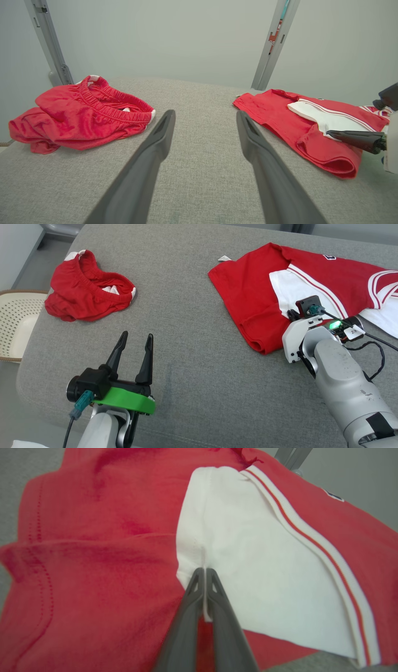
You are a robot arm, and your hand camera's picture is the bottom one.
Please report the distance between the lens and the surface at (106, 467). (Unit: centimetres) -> 13.6 cm.
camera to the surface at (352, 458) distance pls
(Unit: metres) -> It's about 0.338 m away.
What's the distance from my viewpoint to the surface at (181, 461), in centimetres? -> About 16.5 cm.
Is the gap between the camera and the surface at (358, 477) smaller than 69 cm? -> Yes
